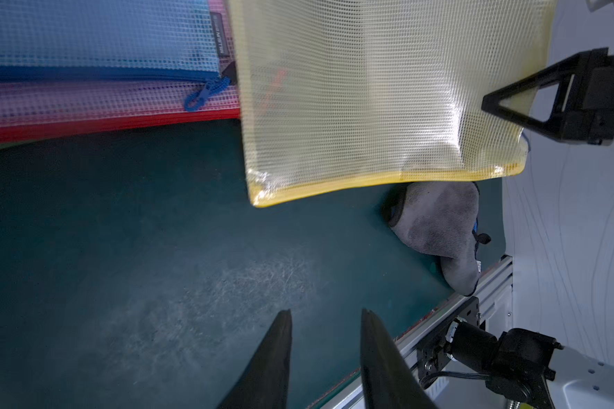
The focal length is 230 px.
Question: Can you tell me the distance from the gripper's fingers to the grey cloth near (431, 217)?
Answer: 28 cm.

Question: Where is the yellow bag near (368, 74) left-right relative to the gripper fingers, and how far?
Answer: Right 3 cm.

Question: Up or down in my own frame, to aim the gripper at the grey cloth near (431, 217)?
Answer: Down.

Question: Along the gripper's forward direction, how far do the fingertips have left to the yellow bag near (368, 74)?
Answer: 17 cm.

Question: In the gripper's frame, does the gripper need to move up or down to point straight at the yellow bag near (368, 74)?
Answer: Up.

